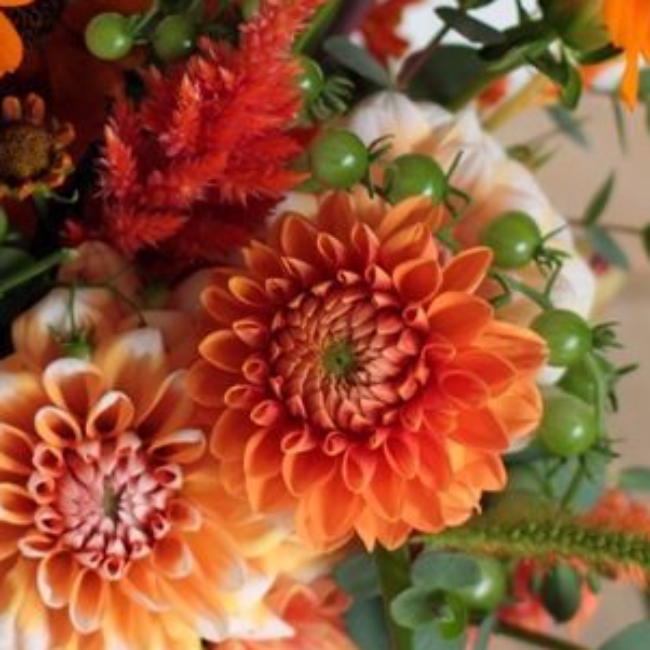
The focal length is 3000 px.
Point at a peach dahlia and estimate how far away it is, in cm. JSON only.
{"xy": [361, 372], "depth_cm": 62.7}
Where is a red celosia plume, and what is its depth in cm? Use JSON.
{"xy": [210, 141], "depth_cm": 64.3}
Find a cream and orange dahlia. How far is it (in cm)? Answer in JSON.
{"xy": [85, 508], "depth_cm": 65.6}
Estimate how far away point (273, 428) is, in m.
0.64
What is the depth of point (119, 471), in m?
0.66
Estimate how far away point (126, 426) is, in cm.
65.8
